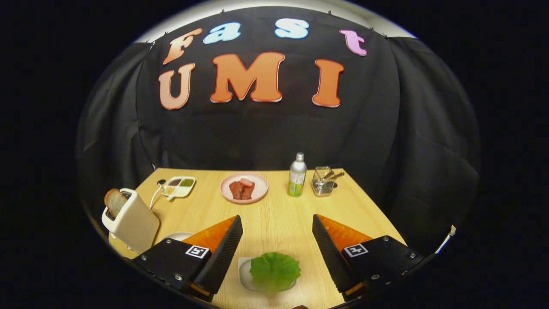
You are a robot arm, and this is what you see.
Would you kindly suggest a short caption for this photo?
Robot gripper facing a table of food
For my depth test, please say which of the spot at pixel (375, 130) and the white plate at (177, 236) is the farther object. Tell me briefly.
The spot at pixel (375, 130) is the more distant one.
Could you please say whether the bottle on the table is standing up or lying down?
The bottle is standing upright.
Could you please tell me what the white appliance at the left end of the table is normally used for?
It looks like a toaster, which is normally used for browning slices of bread.
